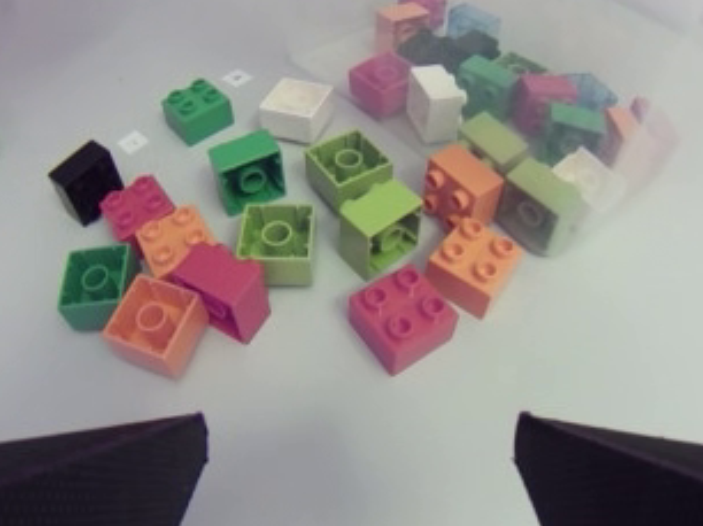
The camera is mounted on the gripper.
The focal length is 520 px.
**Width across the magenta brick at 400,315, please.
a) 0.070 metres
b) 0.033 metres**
b

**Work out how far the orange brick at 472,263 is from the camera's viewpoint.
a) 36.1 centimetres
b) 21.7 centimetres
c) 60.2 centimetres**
b

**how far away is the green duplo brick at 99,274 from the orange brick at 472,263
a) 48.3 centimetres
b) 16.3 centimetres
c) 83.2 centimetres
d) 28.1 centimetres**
b

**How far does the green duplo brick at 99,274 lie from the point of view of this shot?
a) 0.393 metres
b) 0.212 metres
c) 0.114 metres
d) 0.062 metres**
b

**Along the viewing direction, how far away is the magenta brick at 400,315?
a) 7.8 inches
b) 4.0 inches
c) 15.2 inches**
a

